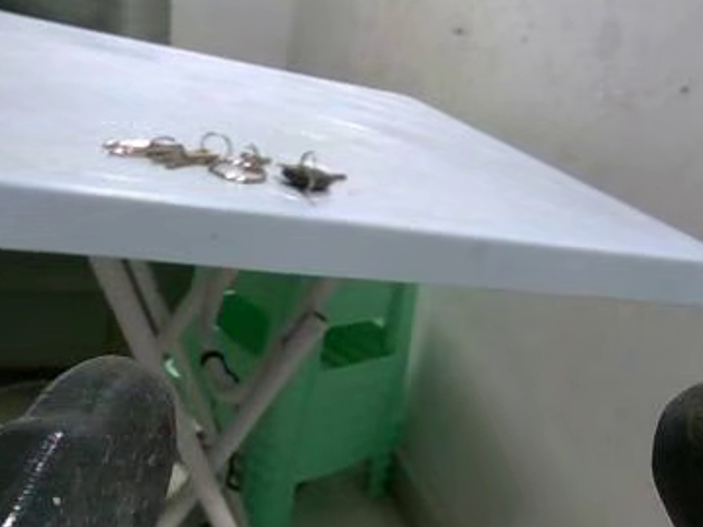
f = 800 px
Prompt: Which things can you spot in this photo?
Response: There are keys on rings, a white folding table, a green plastic stool, a pale wall and dark gripper tips at the edges.

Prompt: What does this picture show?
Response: It shows bunches of keys lying on a white table with crossed legs, with a green plastic stool beneath it and a gripper's dark tips in the foreground.

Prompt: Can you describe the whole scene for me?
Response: A white tabletop on crossed metal legs stands near a pale, slightly marked wall, with metal keys and rings lying near its front edge. A green plastic stool is visible below the tabletop. Two dark, rounded gripper tips poke in from the left and right sides of the view.

Prompt: How far from the camera would you say the keys near x=218, y=161 is? Answer in cm. Just the number.
Response: 61

